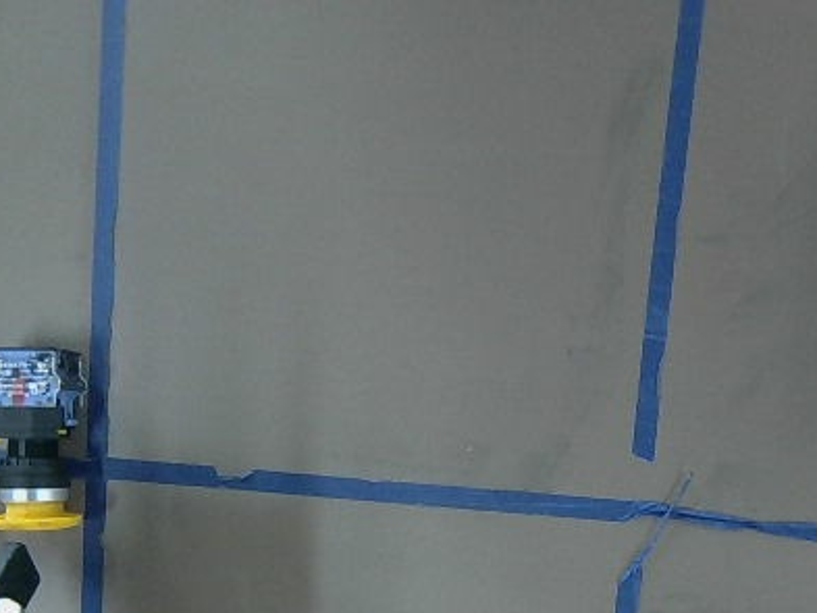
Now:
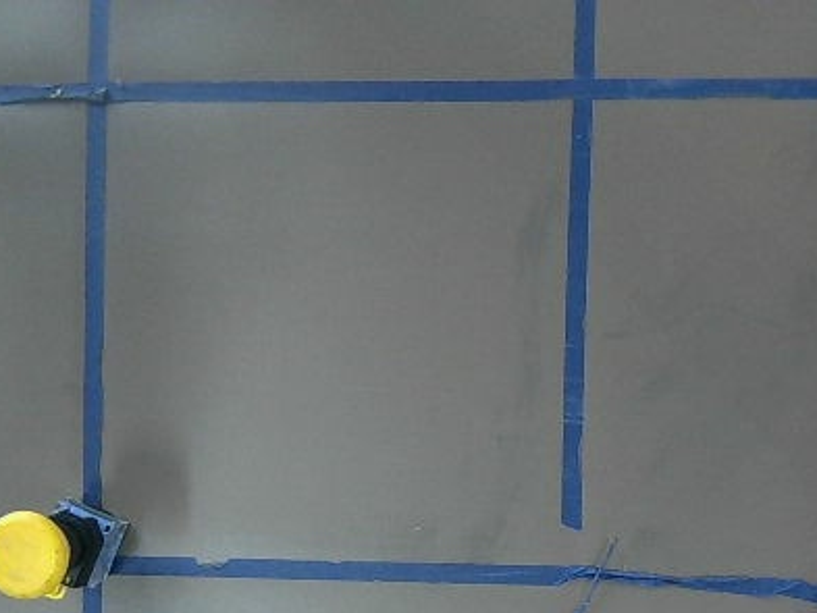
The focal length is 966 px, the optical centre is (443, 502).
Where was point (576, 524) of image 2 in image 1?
[648, 454]
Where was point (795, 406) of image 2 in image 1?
out of view
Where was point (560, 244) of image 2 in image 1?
[657, 127]
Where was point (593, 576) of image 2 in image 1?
[662, 514]
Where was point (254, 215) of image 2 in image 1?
[300, 67]
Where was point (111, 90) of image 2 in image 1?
out of view
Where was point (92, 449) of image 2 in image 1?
[99, 335]
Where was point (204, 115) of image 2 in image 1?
out of view
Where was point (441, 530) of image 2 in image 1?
[496, 452]
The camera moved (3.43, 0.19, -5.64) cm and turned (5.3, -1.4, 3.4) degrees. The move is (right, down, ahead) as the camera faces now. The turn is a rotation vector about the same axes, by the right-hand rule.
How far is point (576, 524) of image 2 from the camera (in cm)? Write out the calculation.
Same point in image 1: (648, 454)
Lens distortion: small
With the camera's turn undone = (648, 454) rotated by (-5.3, 1.4, -3.4) degrees = (672, 531)
Shift in x = 672 - 576 = 96 px
Pixels from centre = 672 - 443 = 229 px
Depth = (focal length * move right - pixels from centre * move ahead) / shift = (966 * 3.43 - 229 * (-5.64)) / 96 = (3313.38 - (-1291.56)) / 96 = 4604.94 / 96 = 48.0 cm
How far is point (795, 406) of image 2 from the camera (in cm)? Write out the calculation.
Same point in image 1: out of view, so can't triangulate
Estimated depth: about 46.6 cm
